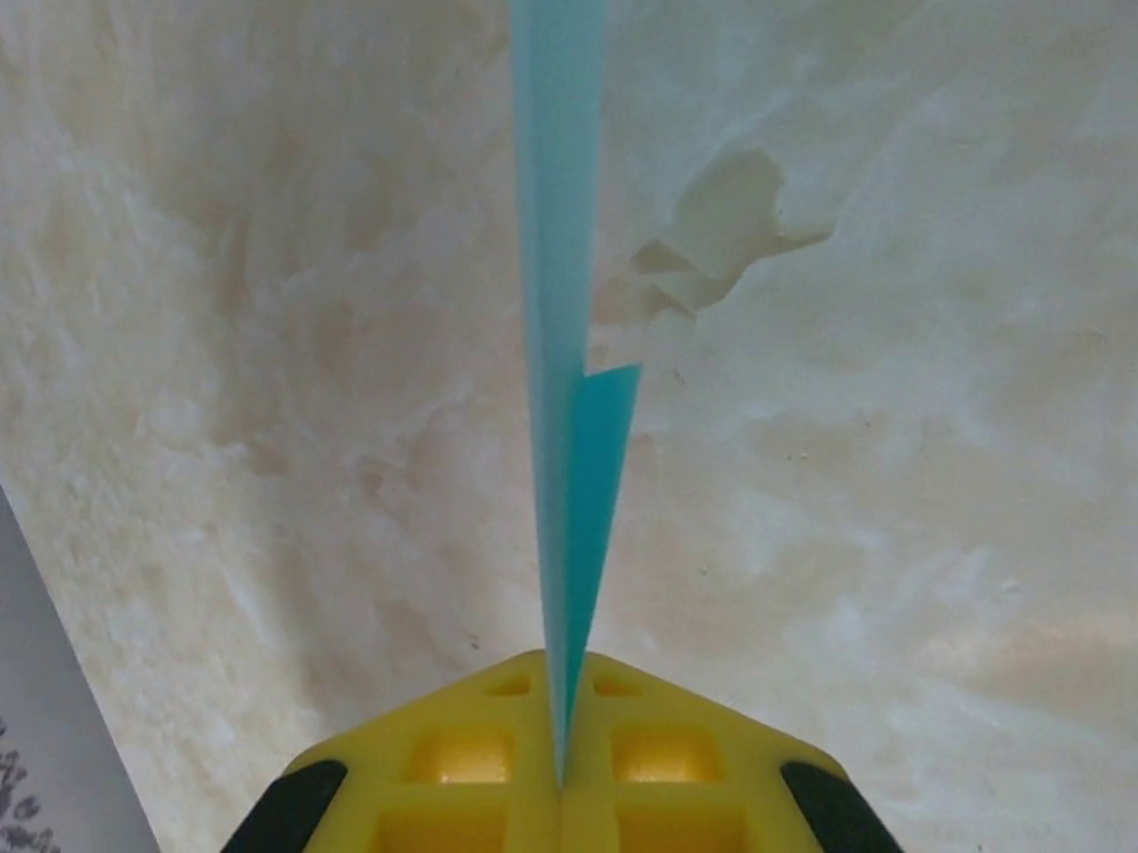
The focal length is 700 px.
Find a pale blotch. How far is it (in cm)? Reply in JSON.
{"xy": [721, 221], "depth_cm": 15.8}
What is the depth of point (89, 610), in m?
0.435
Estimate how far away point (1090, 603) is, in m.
0.136
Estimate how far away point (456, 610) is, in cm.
24.1
